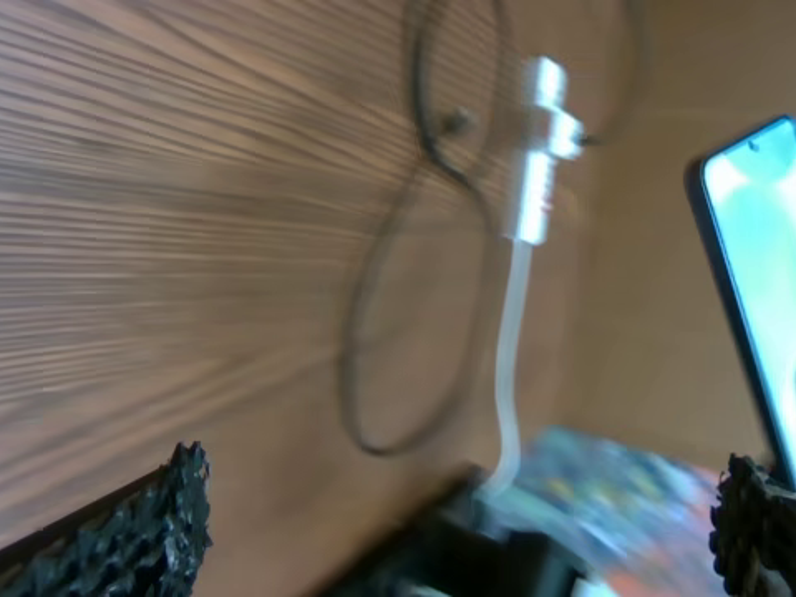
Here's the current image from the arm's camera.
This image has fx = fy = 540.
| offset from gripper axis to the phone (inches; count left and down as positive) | [-4, -1] |
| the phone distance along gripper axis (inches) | 5 |
